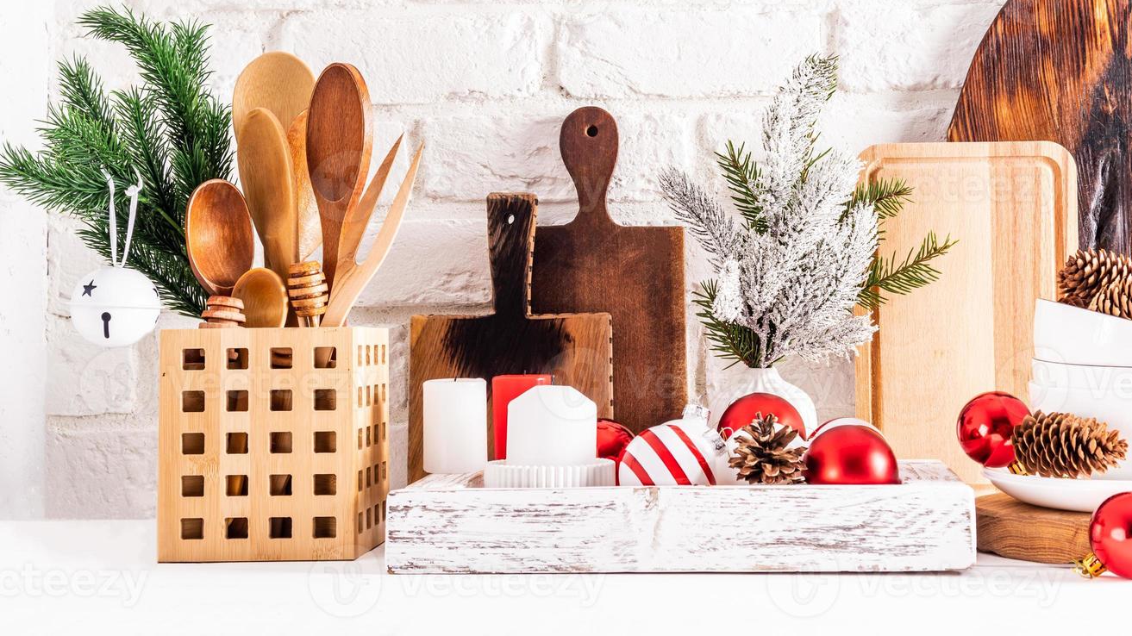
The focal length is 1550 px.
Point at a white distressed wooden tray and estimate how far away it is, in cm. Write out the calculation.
Pixel: (681, 526)
Opposite edges: (387, 536), (975, 521)
Size in the image = sqrt((975 - 387)^2 + (536 - 521)^2) = 588 px
Real size: about 32.8 cm
Distance from the camera = focal length * real size / size in the image = 1550 * 32.8 / 588 = 86.5 cm
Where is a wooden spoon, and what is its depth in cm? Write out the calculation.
Pixel: (339, 152)
Opposite edges: (331, 282), (344, 64)
Size in the image = sqrt((344 - 331)^2 + (282 - 64)^2) = 218 px
Real size: about 13.6 cm
Distance from the camera = focal length * real size / size in the image = 1550 * 13.6 / 218 = 96.7 cm
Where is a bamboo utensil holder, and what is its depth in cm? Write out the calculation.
Pixel: (272, 444)
Opposite edges: (174, 560), (366, 330)
Size in the image = sqrt((366 - 174)^2 + (560 - 330)^2) = 300 px
Real size: about 17.6 cm
Distance from the camera = focal length * real size / size in the image = 1550 * 17.6 / 300 = 90.9 cm
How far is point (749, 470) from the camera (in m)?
0.888
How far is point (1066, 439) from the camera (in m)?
0.877
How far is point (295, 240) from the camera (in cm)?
95.6
